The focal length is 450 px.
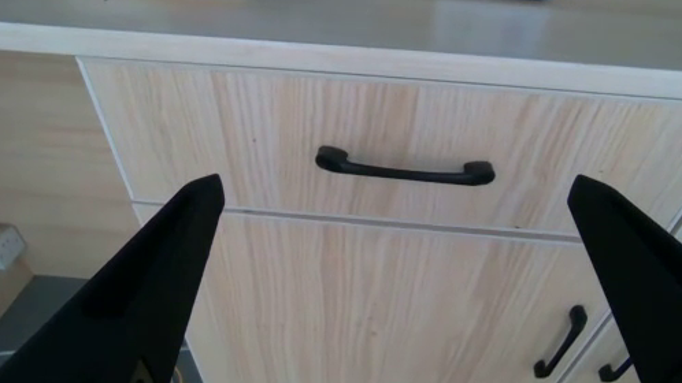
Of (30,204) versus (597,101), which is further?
(30,204)

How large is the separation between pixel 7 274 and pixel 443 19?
133.2 centimetres

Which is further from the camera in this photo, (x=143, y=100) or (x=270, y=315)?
(x=270, y=315)

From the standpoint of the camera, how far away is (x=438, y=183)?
12.63 inches

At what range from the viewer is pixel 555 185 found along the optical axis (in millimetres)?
311

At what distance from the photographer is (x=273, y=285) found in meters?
0.425

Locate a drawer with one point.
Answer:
(407, 115)

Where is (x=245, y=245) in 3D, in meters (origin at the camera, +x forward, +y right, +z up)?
(0.391, -0.080, -0.047)

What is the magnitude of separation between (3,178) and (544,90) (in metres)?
1.198

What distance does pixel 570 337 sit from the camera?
41.5 cm

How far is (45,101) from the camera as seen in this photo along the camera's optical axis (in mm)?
921

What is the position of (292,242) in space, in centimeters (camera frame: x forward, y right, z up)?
(38.2, -3.9, -4.4)

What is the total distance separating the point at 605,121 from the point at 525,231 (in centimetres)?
10.5

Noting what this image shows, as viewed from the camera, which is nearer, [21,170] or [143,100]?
[143,100]

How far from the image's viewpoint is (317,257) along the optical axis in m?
0.392

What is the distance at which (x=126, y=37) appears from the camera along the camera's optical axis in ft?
0.920

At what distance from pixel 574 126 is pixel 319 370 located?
391 millimetres

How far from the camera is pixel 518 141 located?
29.2cm
